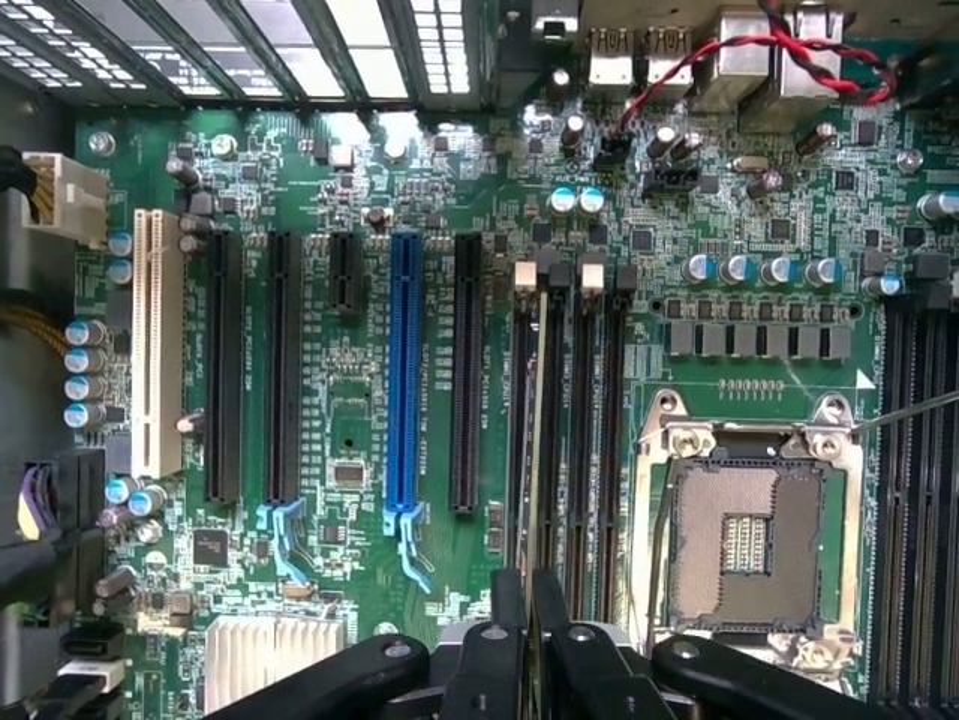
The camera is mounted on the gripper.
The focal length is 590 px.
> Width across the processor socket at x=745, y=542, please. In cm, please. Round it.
roughly 5 centimeters
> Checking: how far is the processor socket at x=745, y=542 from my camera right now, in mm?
Its depth is about 198 millimeters.
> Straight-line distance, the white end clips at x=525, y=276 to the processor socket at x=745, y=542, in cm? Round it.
It's about 12 centimeters.
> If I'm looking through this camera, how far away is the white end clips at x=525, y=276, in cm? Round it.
About 18 centimeters.
